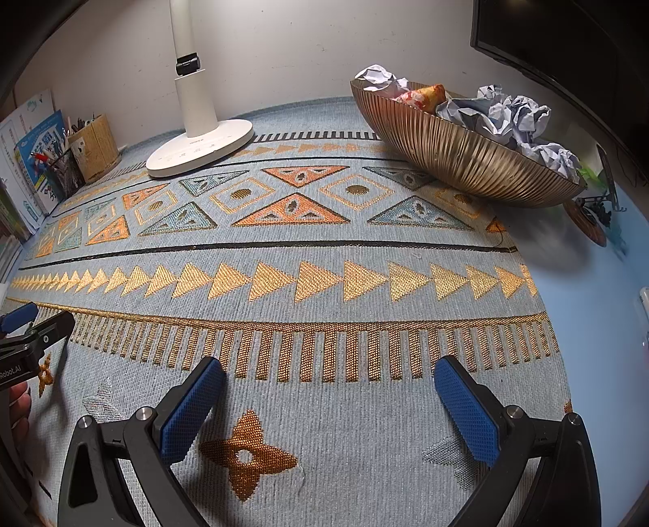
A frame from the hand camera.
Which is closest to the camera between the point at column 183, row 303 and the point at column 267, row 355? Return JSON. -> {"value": "point at column 267, row 355"}
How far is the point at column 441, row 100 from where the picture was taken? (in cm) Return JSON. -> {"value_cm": 17}
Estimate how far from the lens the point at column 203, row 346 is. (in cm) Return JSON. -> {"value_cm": 13}
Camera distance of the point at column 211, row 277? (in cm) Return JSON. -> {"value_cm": 16}
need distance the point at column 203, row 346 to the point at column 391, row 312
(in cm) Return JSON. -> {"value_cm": 11}
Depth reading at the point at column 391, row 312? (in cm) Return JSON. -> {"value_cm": 14}
